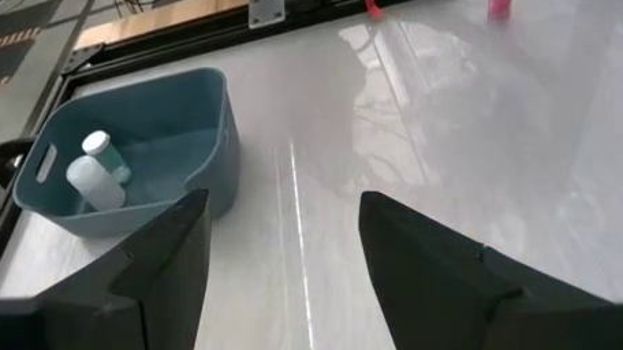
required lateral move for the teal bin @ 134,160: left
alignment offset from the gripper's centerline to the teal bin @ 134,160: left: 140 mm, down: 147 mm
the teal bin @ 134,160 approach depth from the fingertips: 364 mm
